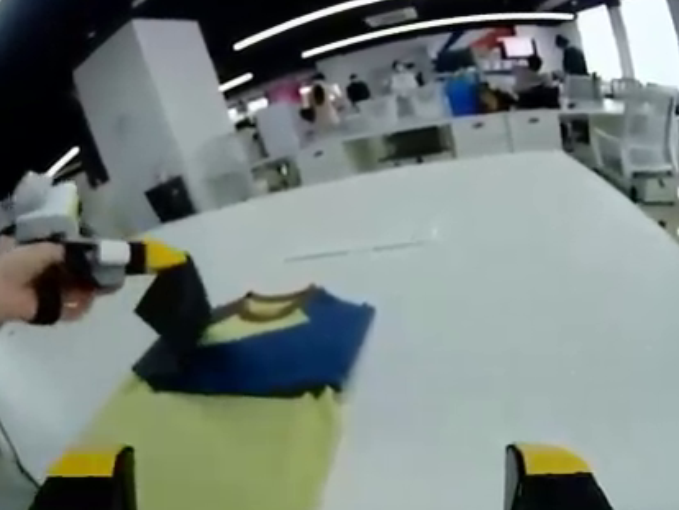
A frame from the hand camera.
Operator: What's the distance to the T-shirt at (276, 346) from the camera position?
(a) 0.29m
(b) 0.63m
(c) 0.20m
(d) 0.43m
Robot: (d)
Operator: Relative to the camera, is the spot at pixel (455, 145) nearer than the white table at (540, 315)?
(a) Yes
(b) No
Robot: (b)
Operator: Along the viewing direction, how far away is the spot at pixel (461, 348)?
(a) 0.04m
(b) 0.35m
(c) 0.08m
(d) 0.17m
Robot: (b)
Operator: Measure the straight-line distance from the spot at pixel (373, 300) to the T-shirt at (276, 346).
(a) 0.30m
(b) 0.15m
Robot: (b)
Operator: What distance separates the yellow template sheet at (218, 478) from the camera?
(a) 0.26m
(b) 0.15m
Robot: (a)
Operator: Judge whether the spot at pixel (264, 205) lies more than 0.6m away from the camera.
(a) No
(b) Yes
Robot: (b)
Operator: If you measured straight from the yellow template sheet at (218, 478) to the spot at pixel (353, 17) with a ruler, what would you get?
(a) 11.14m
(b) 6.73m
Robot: (b)
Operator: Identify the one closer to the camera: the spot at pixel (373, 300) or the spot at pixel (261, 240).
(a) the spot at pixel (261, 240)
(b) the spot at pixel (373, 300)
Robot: (b)
